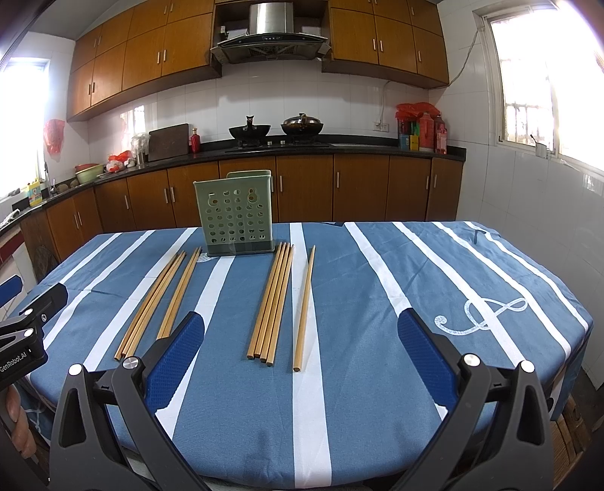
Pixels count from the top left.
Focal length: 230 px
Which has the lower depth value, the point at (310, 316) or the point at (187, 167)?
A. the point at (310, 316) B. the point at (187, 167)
A
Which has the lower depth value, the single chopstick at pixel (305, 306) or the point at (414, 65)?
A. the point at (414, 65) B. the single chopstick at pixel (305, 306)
B
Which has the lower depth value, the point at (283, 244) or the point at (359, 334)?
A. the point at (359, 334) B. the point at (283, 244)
A
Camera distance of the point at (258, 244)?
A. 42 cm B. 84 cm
A
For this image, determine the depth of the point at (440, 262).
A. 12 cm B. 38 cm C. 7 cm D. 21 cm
B
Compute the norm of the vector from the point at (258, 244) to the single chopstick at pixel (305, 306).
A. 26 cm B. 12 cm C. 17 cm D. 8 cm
C
